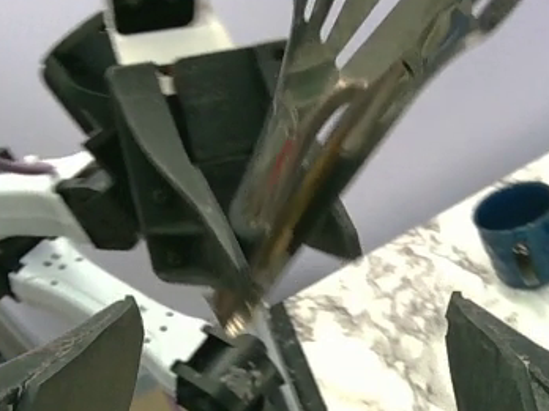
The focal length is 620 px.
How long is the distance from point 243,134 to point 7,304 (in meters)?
0.604

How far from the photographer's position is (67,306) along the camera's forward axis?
593mm

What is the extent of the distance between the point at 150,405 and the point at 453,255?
1.408 feet

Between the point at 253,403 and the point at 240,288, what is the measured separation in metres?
0.364

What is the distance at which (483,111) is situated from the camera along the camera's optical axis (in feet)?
2.794

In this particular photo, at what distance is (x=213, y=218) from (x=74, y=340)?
5.21 inches

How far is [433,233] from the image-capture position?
81.5cm

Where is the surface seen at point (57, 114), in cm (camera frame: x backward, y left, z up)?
(-74.2, 25.1, 10.6)

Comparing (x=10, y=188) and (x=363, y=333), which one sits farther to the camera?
(x=363, y=333)

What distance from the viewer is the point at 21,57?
0.720 meters

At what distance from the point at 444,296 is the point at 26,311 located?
1.711ft

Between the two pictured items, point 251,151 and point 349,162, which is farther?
point 251,151

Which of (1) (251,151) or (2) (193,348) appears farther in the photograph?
(2) (193,348)

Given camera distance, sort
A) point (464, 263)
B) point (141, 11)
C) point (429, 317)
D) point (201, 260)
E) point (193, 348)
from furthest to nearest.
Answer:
1. point (464, 263)
2. point (429, 317)
3. point (193, 348)
4. point (141, 11)
5. point (201, 260)

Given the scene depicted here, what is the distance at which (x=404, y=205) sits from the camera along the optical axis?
0.879 m

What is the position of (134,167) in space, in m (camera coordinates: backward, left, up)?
(-0.286, 0.063, 0.017)

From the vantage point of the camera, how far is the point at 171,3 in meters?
0.302

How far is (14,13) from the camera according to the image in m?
0.702

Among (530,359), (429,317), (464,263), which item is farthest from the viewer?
(464,263)

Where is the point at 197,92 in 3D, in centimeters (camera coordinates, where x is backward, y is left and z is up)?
(-30.0, 3.6, 5.4)

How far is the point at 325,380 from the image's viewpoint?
2.232ft

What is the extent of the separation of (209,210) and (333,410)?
1.476 ft

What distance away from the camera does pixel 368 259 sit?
0.842m
